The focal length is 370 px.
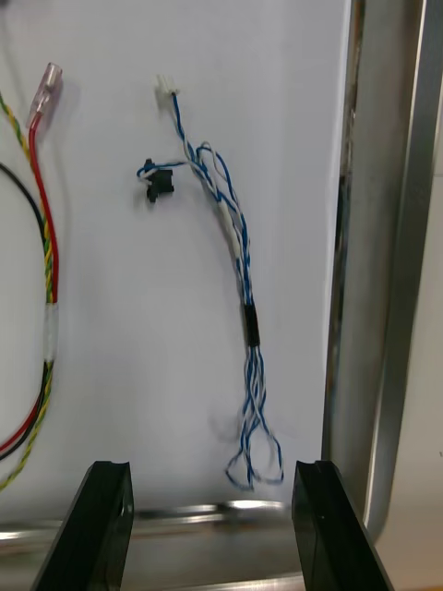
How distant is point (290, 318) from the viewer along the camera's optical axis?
15.9 centimetres

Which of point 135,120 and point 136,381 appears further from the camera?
point 136,381

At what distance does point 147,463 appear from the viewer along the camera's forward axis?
0.543ft

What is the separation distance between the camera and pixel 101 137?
0.13 meters

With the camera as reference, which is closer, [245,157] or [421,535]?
[245,157]

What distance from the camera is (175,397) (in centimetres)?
16.0

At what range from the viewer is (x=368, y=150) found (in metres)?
0.14

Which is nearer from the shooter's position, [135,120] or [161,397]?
[135,120]

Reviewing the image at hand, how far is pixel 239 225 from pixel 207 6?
79mm

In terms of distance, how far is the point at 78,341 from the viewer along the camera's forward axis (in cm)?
14.9

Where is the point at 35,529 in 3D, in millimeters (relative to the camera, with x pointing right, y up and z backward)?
(-80, -106, -163)

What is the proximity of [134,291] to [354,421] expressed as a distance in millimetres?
107

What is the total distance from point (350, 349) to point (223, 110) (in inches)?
4.27

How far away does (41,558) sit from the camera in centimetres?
15.5

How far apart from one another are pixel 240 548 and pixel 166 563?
0.03 metres

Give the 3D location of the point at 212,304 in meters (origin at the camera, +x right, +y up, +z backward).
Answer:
(0.000, -0.004, -0.153)

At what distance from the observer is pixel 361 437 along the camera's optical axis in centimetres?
15.0

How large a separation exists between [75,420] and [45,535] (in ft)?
0.18

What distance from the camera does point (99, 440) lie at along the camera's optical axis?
160mm

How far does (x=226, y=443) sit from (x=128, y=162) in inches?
5.05

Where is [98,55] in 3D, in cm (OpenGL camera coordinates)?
(-4.1, 8.5, -12.8)

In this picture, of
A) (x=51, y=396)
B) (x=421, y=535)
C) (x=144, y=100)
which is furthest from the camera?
(x=421, y=535)

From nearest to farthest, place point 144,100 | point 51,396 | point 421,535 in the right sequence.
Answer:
point 144,100 → point 51,396 → point 421,535
